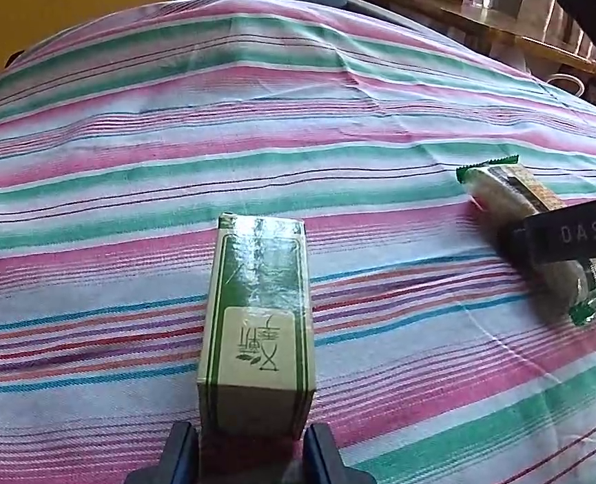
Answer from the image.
**Question:** Can you tell how far the green box at 258,338 is from the camera?
(1) 102mm (2) 61mm
**Answer:** 1

**Question:** Can you tell how far the spot at pixel 36,436 is from the camera?
(1) 208mm (2) 103mm
**Answer:** 2

**Question:** Can you tell how far the spot at pixel 514,200 is from the camera?
(1) 43mm (2) 194mm (3) 20mm (4) 92mm
**Answer:** 2

**Question:** Can you tell how far the spot at pixel 212,398 is from the camera?
(1) 191mm (2) 95mm
**Answer:** 2

**Question:** Can you tell how far the spot at pixel 204,33 is from the camera?
(1) 323mm (2) 83mm (3) 130mm (4) 205mm
**Answer:** 1

**Question:** Can you tell how far the spot at pixel 562,447 is from the camera?
(1) 29mm (2) 75mm (3) 120mm (4) 47mm
**Answer:** 3

**Question:** depth of the spot at pixel 91,432
(1) 108mm (2) 62mm
**Answer:** 1

